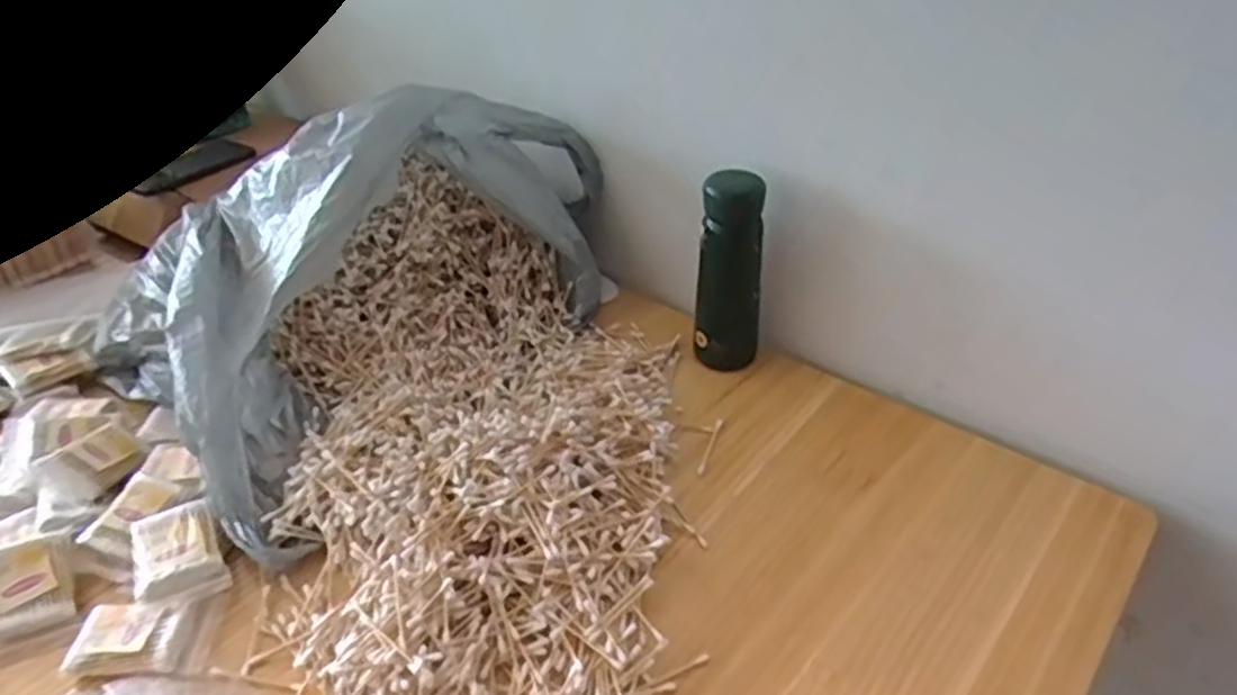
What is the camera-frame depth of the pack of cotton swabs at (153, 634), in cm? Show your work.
Edges: (60, 669), (226, 598)
Actual size across the view ≈ 12.0 cm
Size in the image = √((226 − 60)² + (669 − 598)²) = 181 px
Focal length ≈ 800 px
Depth = focal length × actual size / size in the image = 800 × 12.0 / 181 = 53.0 cm
